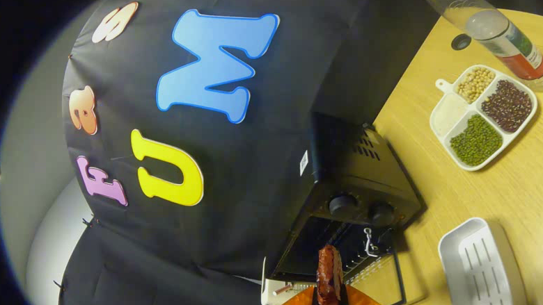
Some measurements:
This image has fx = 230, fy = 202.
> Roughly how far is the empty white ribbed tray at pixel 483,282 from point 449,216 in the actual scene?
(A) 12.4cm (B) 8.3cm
A
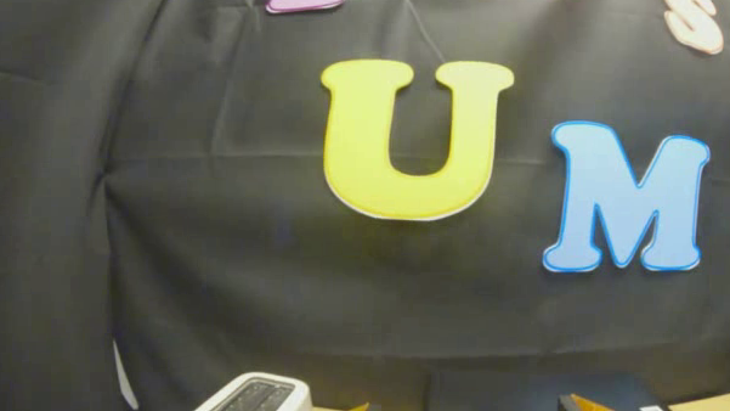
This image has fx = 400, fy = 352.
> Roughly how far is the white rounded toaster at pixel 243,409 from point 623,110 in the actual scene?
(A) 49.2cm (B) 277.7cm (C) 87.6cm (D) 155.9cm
C
